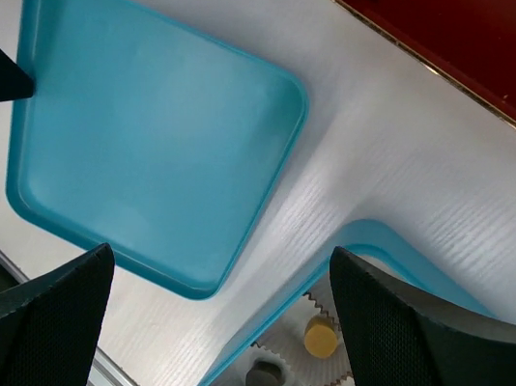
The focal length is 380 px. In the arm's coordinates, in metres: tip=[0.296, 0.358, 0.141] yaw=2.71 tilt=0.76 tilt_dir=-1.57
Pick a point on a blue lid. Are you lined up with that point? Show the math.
Blue lid: at (154, 136)
Spot straight below the gripper: (290, 202)
Error right in the image ≈ -0.096 m
Error up in the image ≈ 0.044 m
Image right, in the arm's axes = (cos(yaw), sin(yaw)) = (cos(2.71), sin(2.71)) = (-0.908, 0.418)
Image up, in the arm's axes = (-sin(yaw), cos(yaw)) = (-0.418, -0.908)
Move = error right * image right + error up * image up = -0.096 * (-0.908, 0.418) + 0.044 * (-0.418, -0.908) = (0.069, -0.080) m
New position = tip + move = (0.296, 0.358) + (0.069, -0.080) = (0.365, 0.278) m
Distance to move = sqrt(0.069^2 + (-0.080)^2) = 0.106 m
Lined up (within 0.02 m)? 0.106 >= 0.02, so no
